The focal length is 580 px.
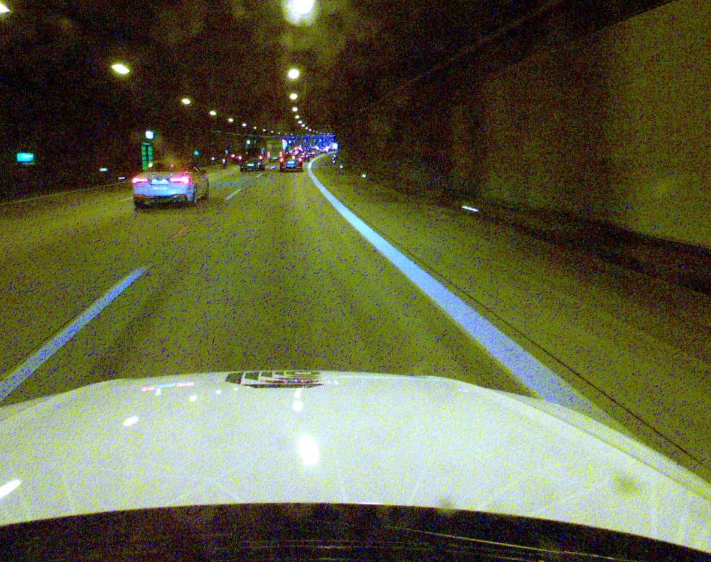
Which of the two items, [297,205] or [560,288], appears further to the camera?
[297,205]

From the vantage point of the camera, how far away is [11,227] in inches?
458

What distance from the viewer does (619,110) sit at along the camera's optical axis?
9.51 meters

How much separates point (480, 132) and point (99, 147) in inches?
939

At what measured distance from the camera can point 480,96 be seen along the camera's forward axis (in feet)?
50.4

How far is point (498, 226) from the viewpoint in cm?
1251

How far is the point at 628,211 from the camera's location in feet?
32.1

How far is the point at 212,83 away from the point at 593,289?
23.6 m

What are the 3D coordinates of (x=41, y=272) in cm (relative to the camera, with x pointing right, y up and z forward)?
(-412, 7, 723)

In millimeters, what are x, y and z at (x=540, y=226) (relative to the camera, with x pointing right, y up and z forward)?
(3359, 1069, 11556)

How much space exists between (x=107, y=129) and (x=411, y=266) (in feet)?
98.6

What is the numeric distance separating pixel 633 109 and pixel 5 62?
18350 mm

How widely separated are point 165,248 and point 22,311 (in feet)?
12.7

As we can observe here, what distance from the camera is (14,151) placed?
68.6ft

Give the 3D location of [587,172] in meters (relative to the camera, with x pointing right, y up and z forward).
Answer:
(3.96, 1.93, 10.72)

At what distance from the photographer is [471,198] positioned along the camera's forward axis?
1723 centimetres

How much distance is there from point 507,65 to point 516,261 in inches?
266

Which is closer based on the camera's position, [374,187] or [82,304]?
[82,304]

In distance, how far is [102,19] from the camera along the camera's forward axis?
15.2 meters

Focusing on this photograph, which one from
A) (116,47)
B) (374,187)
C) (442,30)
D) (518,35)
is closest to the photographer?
(518,35)

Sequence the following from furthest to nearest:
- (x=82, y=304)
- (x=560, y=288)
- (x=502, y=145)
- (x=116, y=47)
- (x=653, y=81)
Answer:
(x=116, y=47)
(x=502, y=145)
(x=653, y=81)
(x=560, y=288)
(x=82, y=304)

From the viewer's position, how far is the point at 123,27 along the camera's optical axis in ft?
53.9

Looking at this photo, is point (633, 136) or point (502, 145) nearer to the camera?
point (633, 136)
